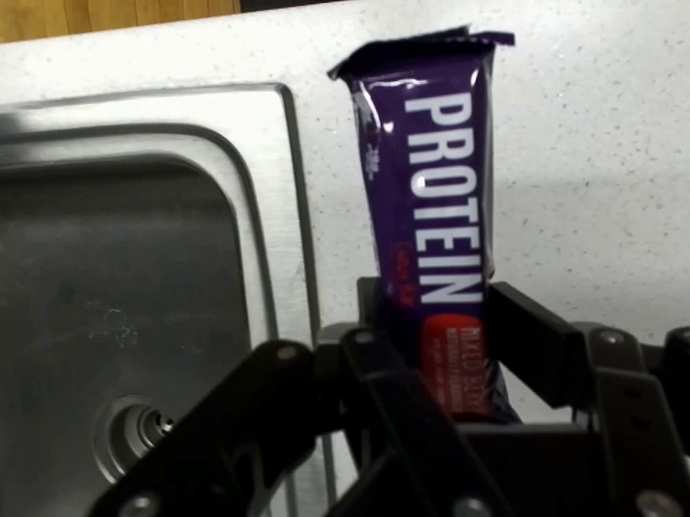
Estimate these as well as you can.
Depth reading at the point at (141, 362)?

approx. 20.5 inches

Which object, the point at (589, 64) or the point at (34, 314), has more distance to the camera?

the point at (34, 314)

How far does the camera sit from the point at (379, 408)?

approx. 3.6 inches

